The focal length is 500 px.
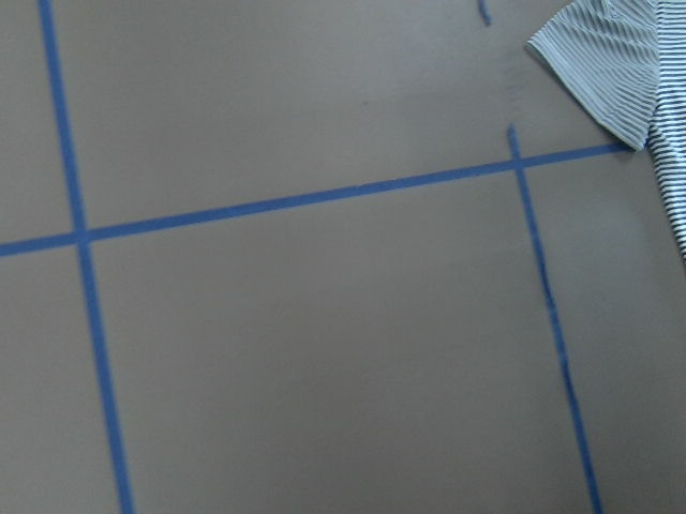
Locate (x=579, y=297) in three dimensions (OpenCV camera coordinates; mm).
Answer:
(235, 37, 496)

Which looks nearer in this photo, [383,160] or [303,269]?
[303,269]

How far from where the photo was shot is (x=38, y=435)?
0.37m

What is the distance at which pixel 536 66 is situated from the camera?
514mm

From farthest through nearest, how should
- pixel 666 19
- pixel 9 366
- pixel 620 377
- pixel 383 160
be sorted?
pixel 666 19, pixel 620 377, pixel 383 160, pixel 9 366

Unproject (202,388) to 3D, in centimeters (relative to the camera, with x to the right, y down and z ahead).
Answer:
(-11.5, 10.4, 40.5)

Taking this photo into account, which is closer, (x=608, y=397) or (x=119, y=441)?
(x=119, y=441)

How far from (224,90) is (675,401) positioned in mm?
538

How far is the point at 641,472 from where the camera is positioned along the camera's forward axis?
49.1cm

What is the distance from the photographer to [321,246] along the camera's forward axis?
0.44 m

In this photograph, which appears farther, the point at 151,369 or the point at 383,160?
the point at 383,160

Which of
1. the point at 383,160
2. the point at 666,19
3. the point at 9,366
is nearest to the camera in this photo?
the point at 9,366

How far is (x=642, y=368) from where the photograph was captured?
0.50m

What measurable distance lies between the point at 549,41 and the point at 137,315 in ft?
1.59

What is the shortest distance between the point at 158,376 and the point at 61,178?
0.18m

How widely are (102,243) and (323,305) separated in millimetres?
187

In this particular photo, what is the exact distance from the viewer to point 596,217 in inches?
20.13

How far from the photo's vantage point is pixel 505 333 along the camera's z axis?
473 millimetres

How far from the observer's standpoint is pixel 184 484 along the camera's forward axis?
15.52 inches

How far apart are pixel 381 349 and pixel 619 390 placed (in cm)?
25.2

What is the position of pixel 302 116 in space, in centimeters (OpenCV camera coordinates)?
(-3.7, -13.0, 44.9)

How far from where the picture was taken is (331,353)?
43.3 cm

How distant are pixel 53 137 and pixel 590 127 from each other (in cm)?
50.8
